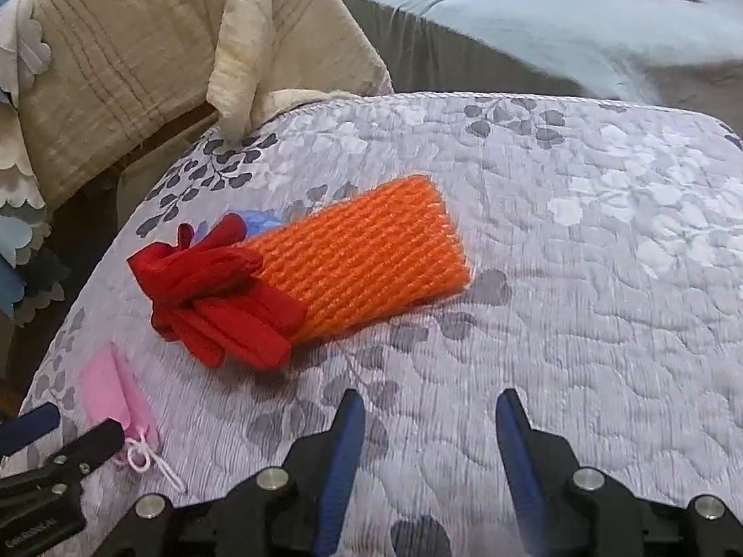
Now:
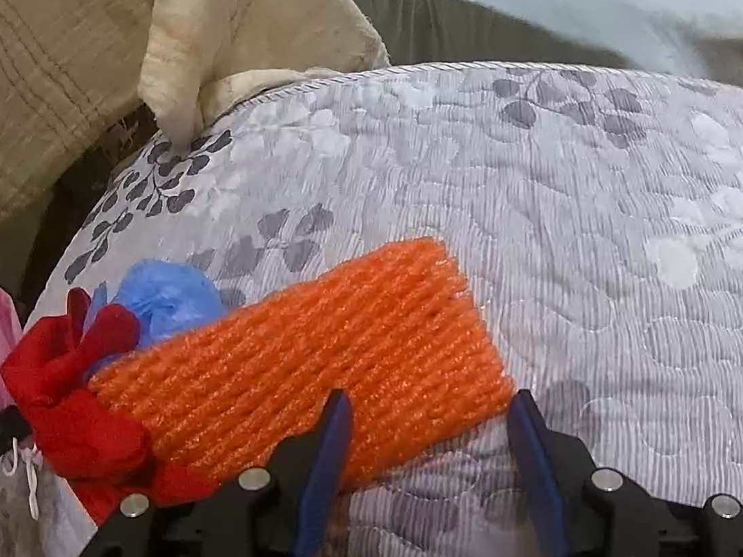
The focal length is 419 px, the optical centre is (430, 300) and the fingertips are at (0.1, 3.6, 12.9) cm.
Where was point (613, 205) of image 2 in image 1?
[531, 182]
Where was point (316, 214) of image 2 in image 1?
[346, 187]
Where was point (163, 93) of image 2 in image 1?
[229, 101]
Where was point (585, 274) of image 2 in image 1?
[508, 217]
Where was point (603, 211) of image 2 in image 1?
[524, 185]
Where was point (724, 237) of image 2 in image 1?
[603, 198]
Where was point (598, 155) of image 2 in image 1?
[528, 153]
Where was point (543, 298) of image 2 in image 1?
[481, 230]
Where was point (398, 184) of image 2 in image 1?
[399, 171]
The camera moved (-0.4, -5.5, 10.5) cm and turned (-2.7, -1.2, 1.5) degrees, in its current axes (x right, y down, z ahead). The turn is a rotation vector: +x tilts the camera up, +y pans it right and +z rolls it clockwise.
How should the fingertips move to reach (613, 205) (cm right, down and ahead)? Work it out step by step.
Same point in image 1: (531, 182)
Lens distortion: too large to triangulate
Estimated depth ≈ 16.0 cm
Right of the camera ≈ 7.6 cm
Down from the camera ≈ -4.0 cm
From the fingertips = (right, down, depth) - fingertips = (7.6, -4.0, 16.0) - (0.1, 3.6, 12.9) = (7.5, -7.6, 3.1) cm
Between the fingers? no
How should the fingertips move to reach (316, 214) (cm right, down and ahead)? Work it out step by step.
Same point in image 1: (346, 187)
Lens distortion: small
Corrected for the turn = (346, 187) rotated by (2.7, 1.2, -1.5) degrees = (351, 168)
Parallax in y = 168 - 214 = -46 px
Pixels from centre = 168 - 300 = -132 px
Depth = (focal length · move down - pixels from centre · move ahead) / parallax = (419 · (-5.5) - (-132) · 10.5) / (-46) = (-2304.5 - (-1386)) / (-46) = -918.5 / (-46) = 20.0 cm
Right of the camera ≈ -5.7 cm
Down from the camera ≈ -4.3 cm
From the fingertips = (right, down, depth) - fingertips = (-5.7, -4.3, 20.0) - (0.1, 3.6, 12.9) = (-5.8, -7.9, 7.1) cm
Between the fingers? no
